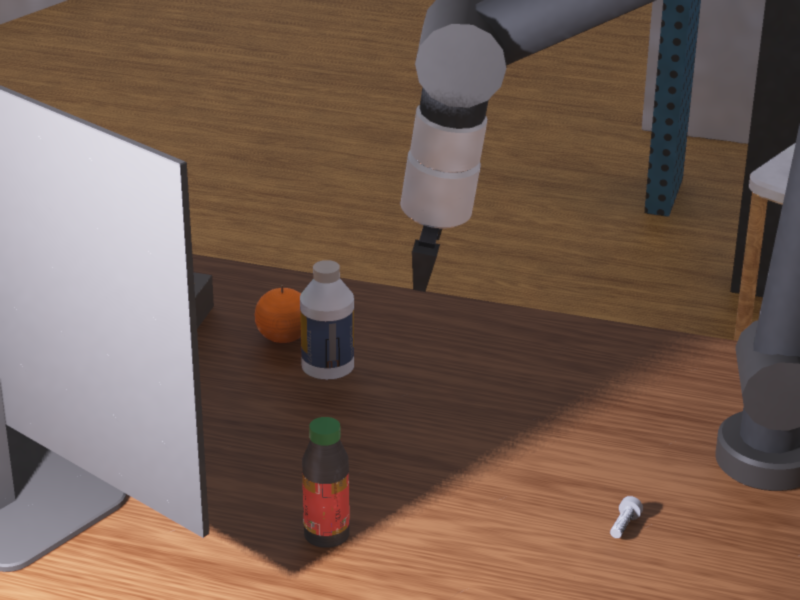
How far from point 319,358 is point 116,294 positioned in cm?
49.7

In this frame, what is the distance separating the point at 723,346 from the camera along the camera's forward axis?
6.783 feet

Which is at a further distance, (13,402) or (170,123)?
(170,123)

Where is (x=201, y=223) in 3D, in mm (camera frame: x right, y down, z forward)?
(-441, -170, 3865)

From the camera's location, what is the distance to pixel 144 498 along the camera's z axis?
5.322 ft

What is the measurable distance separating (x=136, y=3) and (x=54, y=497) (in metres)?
3.420

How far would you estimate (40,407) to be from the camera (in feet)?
5.512

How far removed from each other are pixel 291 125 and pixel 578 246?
89.8 centimetres

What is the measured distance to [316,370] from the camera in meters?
1.997

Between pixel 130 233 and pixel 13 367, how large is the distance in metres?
0.285

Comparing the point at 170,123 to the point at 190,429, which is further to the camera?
the point at 170,123

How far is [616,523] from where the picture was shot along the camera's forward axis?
174.8cm

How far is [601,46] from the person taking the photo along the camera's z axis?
187.54 inches

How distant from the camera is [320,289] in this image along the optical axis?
195.6 centimetres

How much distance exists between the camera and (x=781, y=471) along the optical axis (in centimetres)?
180.5

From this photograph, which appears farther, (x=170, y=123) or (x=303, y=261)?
(x=170, y=123)

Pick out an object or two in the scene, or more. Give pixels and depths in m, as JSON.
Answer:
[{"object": "bolt", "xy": [627, 514], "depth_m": 1.761}]

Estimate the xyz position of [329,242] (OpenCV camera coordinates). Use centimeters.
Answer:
(-15.4, -12.6, 379.4)
